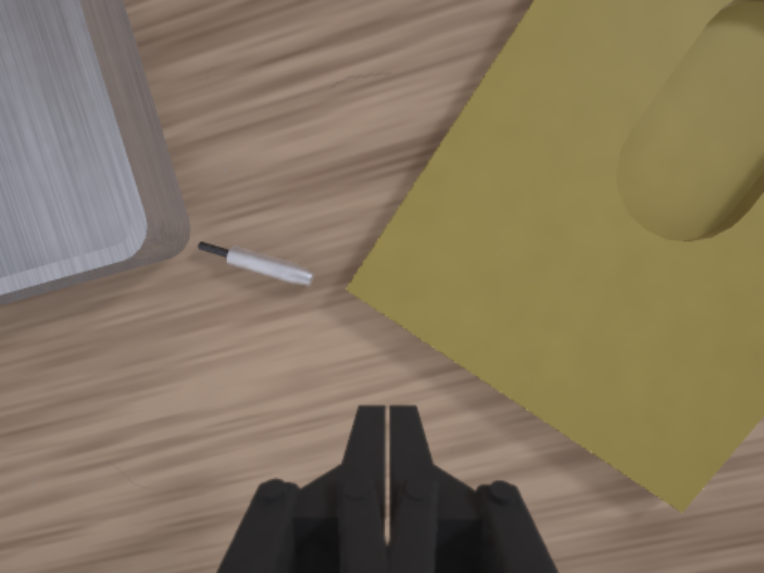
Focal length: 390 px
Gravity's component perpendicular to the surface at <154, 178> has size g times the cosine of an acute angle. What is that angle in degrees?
90°

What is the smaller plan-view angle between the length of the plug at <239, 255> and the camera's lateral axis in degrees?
17°

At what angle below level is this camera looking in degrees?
83°

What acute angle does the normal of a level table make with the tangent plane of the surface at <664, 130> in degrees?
90°

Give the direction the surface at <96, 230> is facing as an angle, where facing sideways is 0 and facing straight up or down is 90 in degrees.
90°

